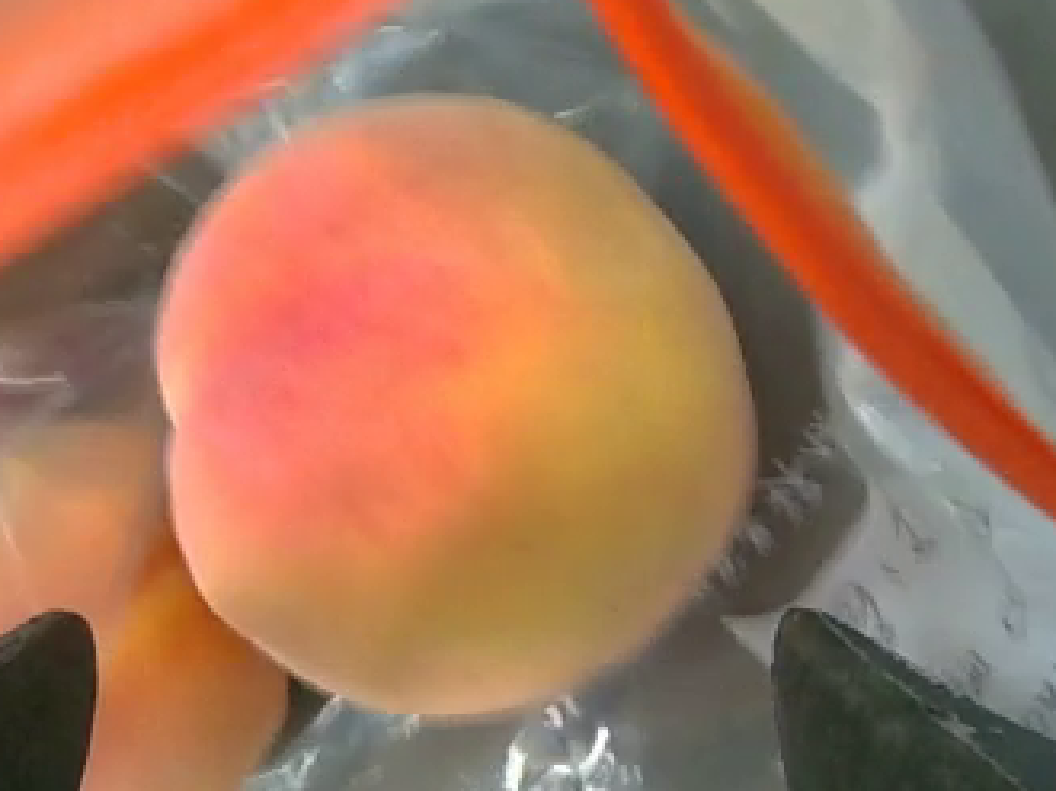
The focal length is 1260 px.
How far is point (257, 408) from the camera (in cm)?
15.0
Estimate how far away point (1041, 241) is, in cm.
16.1
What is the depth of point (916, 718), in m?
0.108
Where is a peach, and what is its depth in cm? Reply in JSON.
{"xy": [449, 411], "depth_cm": 14.2}
